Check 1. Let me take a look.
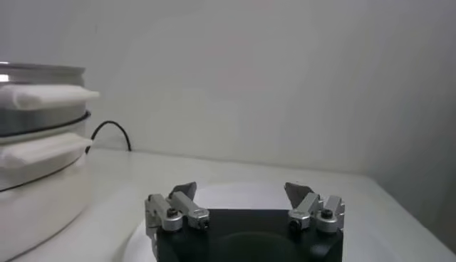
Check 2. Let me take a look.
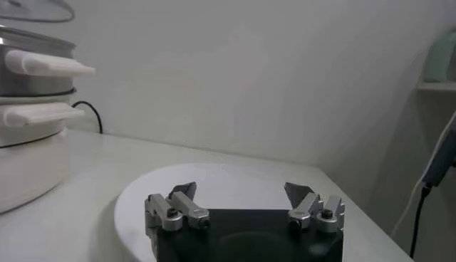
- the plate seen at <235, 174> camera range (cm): 48.3
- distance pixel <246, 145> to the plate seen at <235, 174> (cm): 20.9
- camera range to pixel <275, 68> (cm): 63.6
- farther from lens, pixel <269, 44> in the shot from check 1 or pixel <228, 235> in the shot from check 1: pixel <269, 44> in the shot from check 1
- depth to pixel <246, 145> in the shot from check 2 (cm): 68.3
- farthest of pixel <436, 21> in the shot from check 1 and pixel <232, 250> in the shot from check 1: pixel <436, 21> in the shot from check 1
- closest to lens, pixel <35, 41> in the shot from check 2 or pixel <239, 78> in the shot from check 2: pixel <35, 41> in the shot from check 2
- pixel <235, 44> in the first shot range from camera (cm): 56.0
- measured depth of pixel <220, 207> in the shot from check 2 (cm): 38.3
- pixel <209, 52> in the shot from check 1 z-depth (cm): 56.9
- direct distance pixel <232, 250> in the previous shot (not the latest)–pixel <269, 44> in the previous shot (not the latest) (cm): 51.6
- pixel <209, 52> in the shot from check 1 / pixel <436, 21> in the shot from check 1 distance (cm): 51.0
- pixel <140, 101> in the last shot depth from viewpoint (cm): 64.2
